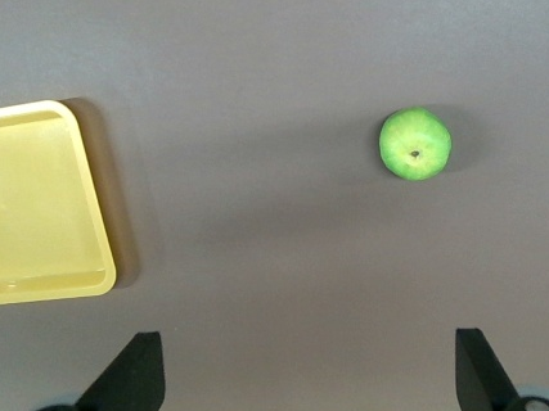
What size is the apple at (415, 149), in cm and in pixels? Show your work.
True span ≈ 7.8 cm
Edge pixels: (415, 107), (415, 180)
Span in the image = 180 - 107 = 73 px
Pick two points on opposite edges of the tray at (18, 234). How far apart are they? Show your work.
True span ≈ 26.4 cm
Edge pixels: (5, 109), (23, 301)
Span in the image = sqrt((23 - 5)^2 + (301 - 109)^2) = 193 px
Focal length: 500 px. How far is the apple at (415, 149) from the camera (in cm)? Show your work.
Depth = focal length * true span / span in the image = 500 * 7.8 / 73 = 53.4 cm
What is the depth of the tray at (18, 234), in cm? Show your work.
Depth = focal length * true span / span in the image = 500 * 26.4 / 193 = 68.4 cm
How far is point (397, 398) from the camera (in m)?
0.66
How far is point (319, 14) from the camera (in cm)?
56.6
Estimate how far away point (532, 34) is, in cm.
53.6
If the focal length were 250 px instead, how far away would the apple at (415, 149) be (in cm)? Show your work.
Depth = focal length * true span / span in the image = 250 * 7.8 / 73 = 26.7 cm
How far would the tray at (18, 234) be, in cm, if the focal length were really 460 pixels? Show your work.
Depth = focal length * true span / span in the image = 460 * 26.4 / 193 = 62.9 cm
